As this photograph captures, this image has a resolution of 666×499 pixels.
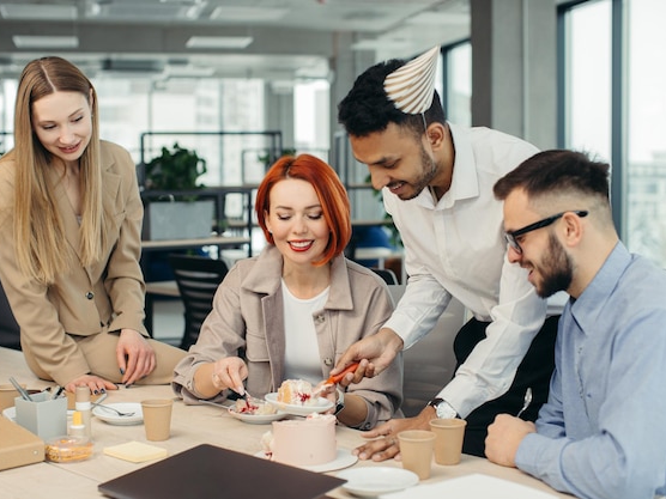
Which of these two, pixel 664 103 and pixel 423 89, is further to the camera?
pixel 664 103

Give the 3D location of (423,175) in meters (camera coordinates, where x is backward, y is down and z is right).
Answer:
(-2.28, -0.18, 0.22)

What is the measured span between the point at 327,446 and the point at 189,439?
364 millimetres

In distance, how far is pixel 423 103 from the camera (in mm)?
2232

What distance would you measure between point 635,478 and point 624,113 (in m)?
7.73

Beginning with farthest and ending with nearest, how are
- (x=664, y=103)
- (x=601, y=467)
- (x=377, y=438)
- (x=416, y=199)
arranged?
(x=664, y=103), (x=416, y=199), (x=377, y=438), (x=601, y=467)

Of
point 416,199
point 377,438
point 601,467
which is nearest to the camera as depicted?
point 601,467

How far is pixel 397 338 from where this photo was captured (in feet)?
7.92

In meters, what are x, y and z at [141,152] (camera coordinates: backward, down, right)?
(-8.32, -0.86, -1.69)

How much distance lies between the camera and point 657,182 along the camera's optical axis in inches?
336

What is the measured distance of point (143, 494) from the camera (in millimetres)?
1576

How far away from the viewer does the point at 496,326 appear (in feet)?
7.48

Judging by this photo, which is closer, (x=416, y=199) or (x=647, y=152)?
(x=416, y=199)

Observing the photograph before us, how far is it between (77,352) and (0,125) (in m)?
5.94

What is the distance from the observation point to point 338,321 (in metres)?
2.54

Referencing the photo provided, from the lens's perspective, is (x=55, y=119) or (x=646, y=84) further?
(x=646, y=84)

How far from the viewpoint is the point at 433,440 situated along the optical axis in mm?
1717

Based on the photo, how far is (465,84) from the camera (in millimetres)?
9835

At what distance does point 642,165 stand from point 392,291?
6.32m

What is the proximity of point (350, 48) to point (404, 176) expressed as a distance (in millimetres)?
6913

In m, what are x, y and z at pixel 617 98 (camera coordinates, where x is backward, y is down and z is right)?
(-8.81, -1.40, 2.64)

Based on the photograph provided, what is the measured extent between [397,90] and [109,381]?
1228mm

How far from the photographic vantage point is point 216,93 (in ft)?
29.0
